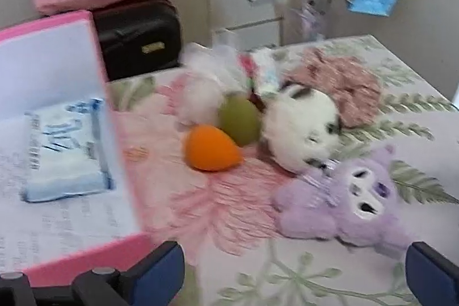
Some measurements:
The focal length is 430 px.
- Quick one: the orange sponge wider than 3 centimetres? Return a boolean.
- true
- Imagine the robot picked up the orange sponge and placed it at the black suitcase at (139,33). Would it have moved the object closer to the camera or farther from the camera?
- farther
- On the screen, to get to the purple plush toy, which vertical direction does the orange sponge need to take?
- down
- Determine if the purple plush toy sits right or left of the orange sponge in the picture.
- right
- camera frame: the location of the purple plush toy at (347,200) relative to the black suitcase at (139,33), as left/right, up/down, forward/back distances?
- right by 37.4 centimetres, down by 29.2 centimetres, back by 53.1 centimetres
